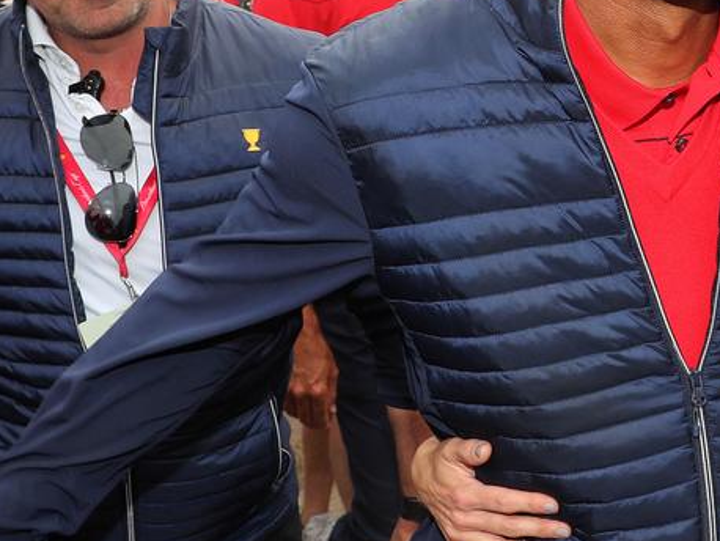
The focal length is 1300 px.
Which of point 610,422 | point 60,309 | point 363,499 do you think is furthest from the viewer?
point 363,499

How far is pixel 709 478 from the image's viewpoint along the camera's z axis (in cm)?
184

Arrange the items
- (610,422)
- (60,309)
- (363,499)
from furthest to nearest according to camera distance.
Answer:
(363,499), (60,309), (610,422)

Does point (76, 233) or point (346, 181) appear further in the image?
point (76, 233)

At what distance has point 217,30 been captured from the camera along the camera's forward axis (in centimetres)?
292

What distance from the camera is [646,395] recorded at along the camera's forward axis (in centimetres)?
182

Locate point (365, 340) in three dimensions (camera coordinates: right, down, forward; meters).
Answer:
(0.02, 0.19, 3.68)

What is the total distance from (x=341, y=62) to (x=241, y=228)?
0.29 m

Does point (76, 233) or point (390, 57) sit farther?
point (76, 233)

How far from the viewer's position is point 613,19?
6.36ft

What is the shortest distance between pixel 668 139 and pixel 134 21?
131cm

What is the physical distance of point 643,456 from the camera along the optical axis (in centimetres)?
183

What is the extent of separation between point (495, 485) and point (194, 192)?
110 centimetres

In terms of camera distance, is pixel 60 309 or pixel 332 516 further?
pixel 332 516

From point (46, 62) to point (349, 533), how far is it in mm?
1851

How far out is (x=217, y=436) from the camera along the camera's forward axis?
2795 millimetres

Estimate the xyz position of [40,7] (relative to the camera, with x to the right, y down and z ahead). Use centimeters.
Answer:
(-67, -56, 280)

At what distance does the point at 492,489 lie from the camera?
1.87m

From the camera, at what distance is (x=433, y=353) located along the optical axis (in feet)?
6.24

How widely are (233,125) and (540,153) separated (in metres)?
1.10

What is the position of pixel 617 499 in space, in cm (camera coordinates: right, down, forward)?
(36, 32, 183)

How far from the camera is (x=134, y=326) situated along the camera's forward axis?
1.97 m

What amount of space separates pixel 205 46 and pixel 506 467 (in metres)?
1.36
